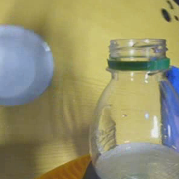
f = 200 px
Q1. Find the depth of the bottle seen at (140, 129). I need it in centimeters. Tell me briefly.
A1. Measured from the camera, the bottle seen at (140, 129) is 9.5 centimeters away.

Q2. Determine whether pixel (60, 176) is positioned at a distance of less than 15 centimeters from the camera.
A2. Yes

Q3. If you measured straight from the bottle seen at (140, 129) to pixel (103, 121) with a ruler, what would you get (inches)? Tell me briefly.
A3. The distance of the bottle seen at (140, 129) from pixel (103, 121) is about 0.8 inches.

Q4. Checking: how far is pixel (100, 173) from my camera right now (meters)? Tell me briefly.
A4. Looking through the camera, pixel (100, 173) is about 0.107 meters away.

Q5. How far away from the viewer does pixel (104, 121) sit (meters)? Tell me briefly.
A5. Along the camera's viewing axis, pixel (104, 121) is 0.104 meters out.

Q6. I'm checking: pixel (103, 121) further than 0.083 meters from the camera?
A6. Yes

